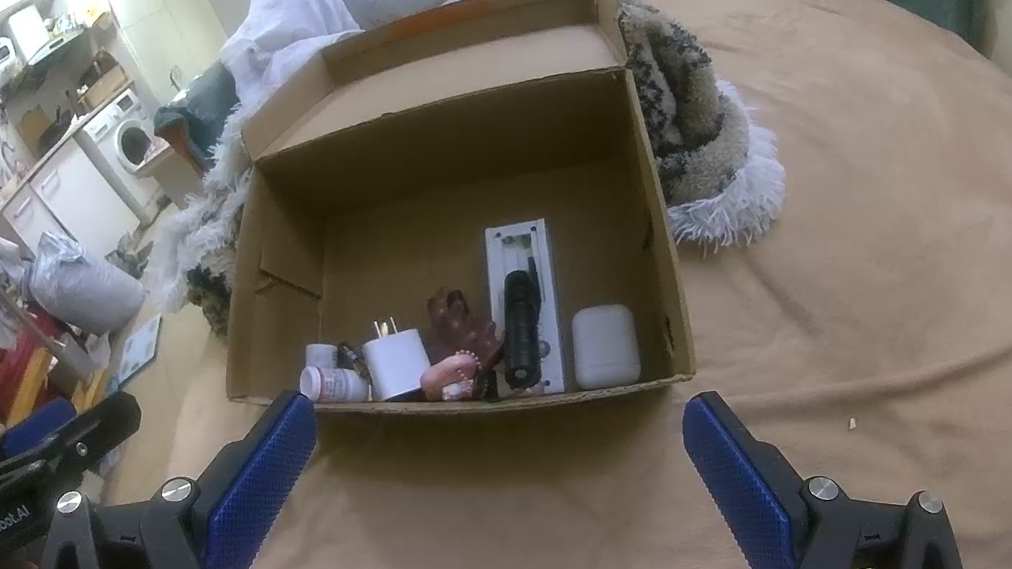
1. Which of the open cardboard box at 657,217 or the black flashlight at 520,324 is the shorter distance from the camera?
open cardboard box
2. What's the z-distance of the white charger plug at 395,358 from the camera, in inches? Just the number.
11.5
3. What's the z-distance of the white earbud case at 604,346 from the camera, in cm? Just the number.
27.8
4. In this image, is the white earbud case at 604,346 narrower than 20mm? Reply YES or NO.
NO.
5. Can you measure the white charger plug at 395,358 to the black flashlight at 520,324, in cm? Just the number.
9.5
